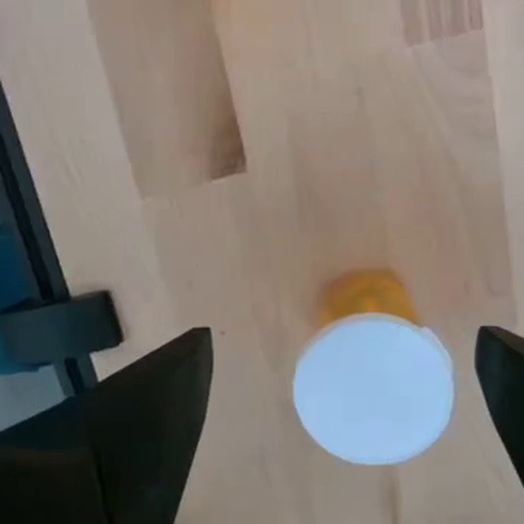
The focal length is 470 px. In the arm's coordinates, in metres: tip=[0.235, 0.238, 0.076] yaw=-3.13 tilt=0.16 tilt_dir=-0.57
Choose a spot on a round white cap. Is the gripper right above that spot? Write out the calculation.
Round white cap: pixel (374, 370)
Where the gripper would land: (352, 253)
Offset right in the image ≈ 0.008 m
Offset up in the image ≈ -0.017 m
Image right, in the arm's axes = (cos(yaw), sin(yaw)) = (cos(-3.13), sin(-3.13)) = (-1.000, -0.012)
Image up, in the arm's axes = (-sin(yaw), cos(yaw)) = (0.012, -1.000)
Move = offset right × image right + offset up × image up = 0.008 × (-1.000, -0.012) + (-0.017) × (0.012, -1.000) = (-0.008, 0.017) m
Goal = tip + move = (0.235, 0.238) + (-0.008, 0.017) = (0.227, 0.255) m
Length of the move = √((-0.008)² + 0.017²) = 0.019 m
Lined up (within 0.02 m)? 0.019 < 0.02, so yes
